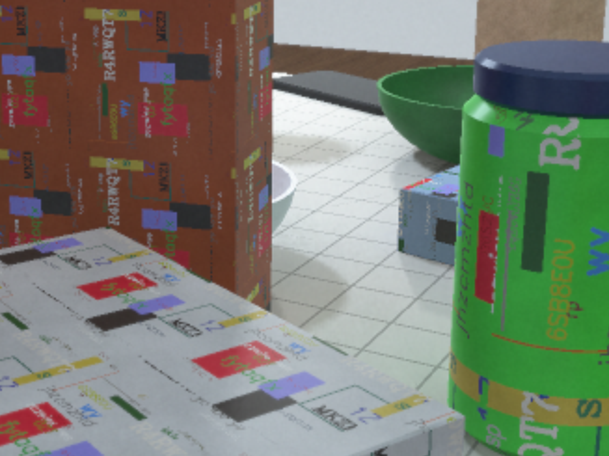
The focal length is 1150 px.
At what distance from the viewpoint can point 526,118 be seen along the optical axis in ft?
1.281

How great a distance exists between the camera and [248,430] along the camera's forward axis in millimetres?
292

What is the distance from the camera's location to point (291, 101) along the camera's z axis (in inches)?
39.36

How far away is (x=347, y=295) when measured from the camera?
57.7 cm

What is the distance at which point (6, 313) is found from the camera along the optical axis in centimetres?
35.8

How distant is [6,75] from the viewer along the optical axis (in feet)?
1.509

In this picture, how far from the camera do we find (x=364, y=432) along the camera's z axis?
11.57 inches

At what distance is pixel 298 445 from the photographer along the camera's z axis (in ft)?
0.939
